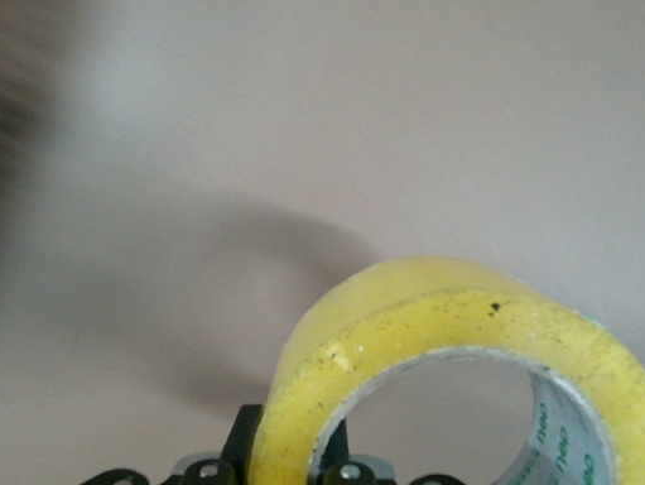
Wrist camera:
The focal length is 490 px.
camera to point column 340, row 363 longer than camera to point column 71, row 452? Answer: No.
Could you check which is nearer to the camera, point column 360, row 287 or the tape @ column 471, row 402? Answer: Point column 360, row 287.
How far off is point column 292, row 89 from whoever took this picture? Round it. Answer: Approximately 25 cm.
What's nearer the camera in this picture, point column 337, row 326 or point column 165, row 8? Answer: Point column 337, row 326.
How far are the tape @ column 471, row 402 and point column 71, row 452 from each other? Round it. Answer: Approximately 22 cm.
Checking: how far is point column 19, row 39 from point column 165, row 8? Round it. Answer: Approximately 7 cm.
